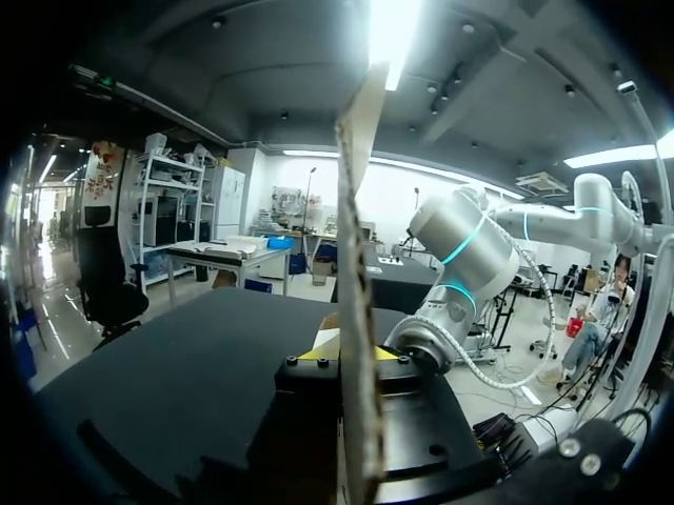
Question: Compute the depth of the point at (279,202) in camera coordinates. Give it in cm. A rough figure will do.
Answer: around 475 cm

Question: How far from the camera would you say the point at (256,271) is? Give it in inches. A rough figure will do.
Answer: around 145 in

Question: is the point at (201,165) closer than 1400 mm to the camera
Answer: nope

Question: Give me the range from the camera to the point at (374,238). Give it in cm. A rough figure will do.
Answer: around 469 cm

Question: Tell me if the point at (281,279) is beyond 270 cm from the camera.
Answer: yep

